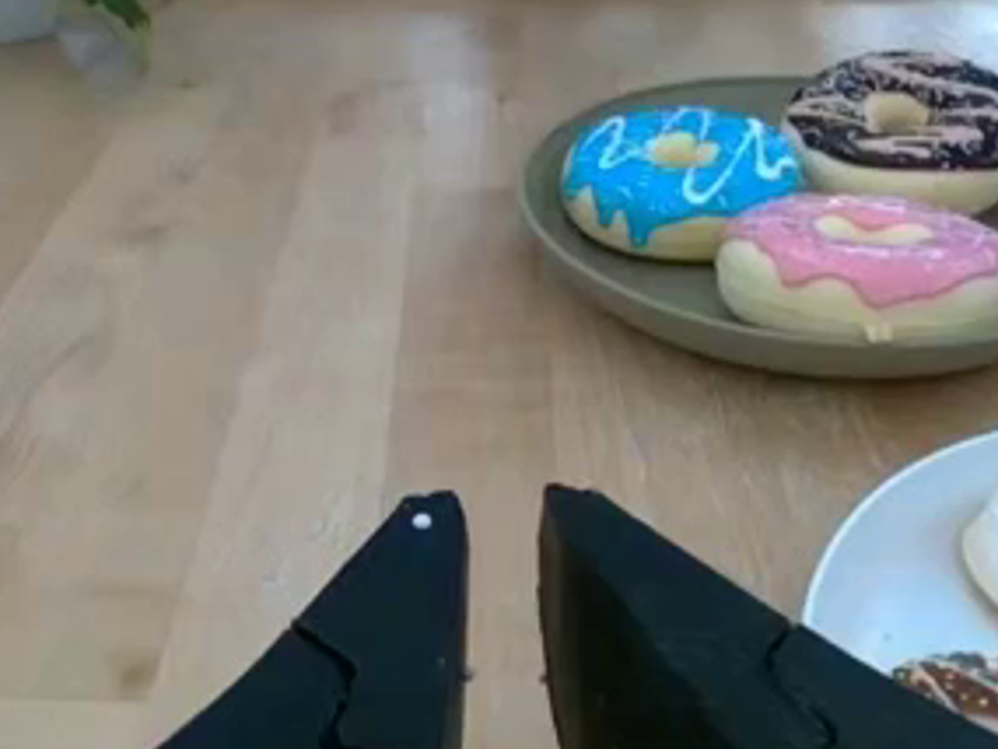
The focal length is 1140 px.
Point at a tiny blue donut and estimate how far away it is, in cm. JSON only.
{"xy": [674, 166], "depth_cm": 39.2}
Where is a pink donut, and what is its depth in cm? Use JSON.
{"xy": [877, 271], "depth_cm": 31.5}
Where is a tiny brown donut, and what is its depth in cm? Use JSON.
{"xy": [908, 120], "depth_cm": 39.7}
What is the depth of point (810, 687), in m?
0.065
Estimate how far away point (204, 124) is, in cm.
51.9
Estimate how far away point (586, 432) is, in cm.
32.2
